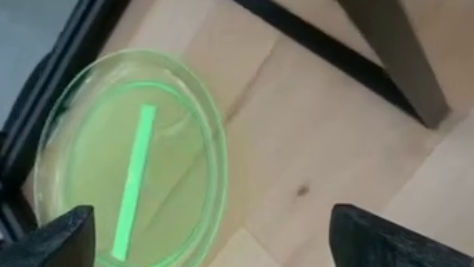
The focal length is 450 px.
How far does the green plate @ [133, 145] sit from the gripper fingertips? [cm] -> 17.4
